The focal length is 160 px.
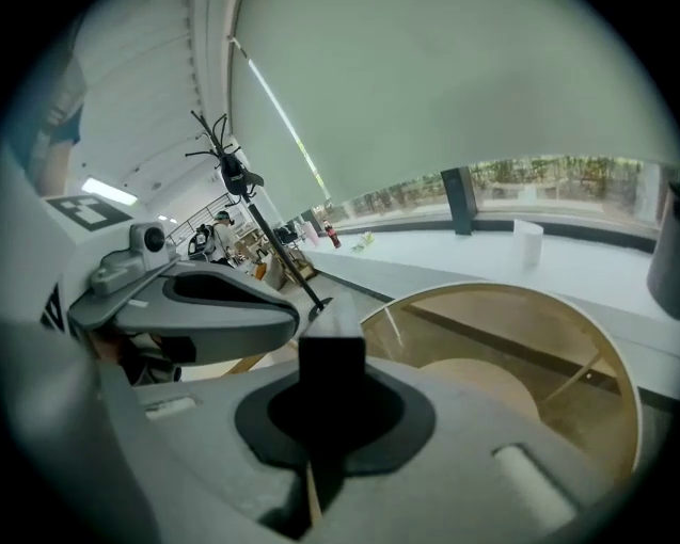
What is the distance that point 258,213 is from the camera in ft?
3.335

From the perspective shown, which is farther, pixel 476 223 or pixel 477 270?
pixel 476 223

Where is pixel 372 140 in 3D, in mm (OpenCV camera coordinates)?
(145, -607, 611)

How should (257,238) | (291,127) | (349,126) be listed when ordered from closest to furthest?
(349,126)
(291,127)
(257,238)

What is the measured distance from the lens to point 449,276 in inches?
20.25

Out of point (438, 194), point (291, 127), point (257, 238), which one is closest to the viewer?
point (438, 194)

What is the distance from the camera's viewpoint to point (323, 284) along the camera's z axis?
186.8 centimetres

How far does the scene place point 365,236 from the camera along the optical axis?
1085mm

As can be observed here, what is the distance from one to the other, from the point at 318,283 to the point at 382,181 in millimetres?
1445

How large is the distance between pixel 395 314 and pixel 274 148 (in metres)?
1.757

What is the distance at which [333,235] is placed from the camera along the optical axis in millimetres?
1288

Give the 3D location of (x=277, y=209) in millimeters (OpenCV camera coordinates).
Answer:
(-1043, -1033, 2475)

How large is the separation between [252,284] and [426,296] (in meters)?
0.403

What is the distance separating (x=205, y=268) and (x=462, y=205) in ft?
2.622

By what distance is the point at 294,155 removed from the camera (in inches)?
45.19

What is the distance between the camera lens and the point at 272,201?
2.370 metres

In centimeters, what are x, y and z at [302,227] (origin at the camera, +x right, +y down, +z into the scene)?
(-39.1, -46.3, 162.8)

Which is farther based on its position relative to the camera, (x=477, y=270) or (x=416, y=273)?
(x=416, y=273)

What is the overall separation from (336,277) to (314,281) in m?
0.517

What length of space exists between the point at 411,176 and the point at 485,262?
455 millimetres

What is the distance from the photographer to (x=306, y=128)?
83.2cm

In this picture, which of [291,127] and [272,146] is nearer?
[291,127]

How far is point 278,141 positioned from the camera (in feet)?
3.815
